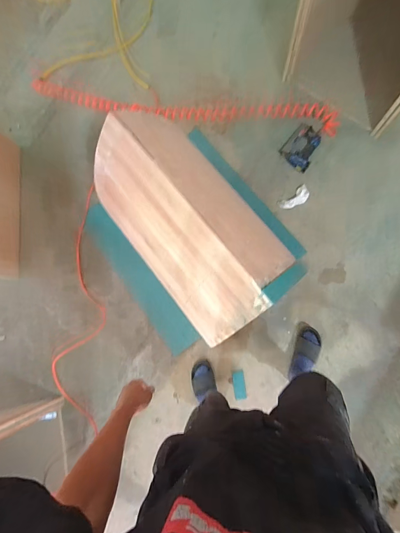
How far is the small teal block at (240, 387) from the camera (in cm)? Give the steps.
Edges: (236, 370), (241, 400)
Real span ≈ 14.5 cm
Apparent span = √((241 - 236)² + (400 - 370)²) = 30 px
Focal length ≈ 290 px
Depth = focal length × real span / apparent span = 290 × 14.5 / 30 = 140.2 cm
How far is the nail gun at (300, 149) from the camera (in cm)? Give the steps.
Edges: (319, 130), (293, 167)
Real span ≈ 24.8 cm
Apparent span = √((319 - 293)² + (167 - 130)²) = 45 px
Depth = focal length × real span / apparent span = 290 × 24.8 / 45 = 159.8 cm
